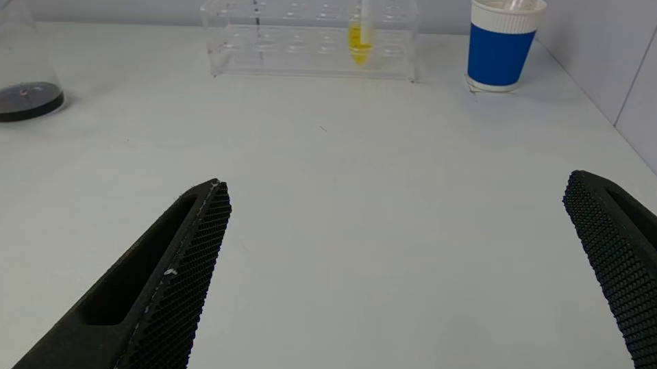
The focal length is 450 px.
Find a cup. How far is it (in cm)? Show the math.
Pixel: (504, 28)
Edges: (503, 91), (508, 8)
Size in pixels = √((508 - 503)² + (91 - 8)²) = 83 px
Real size ≈ 9.0 cm
Depth = focal length · real size / size in pixels = 450 · 9.0 / 83 = 48.8 cm
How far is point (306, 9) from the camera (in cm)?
65.0
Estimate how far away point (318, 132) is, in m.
0.423
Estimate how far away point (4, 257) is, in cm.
28.7
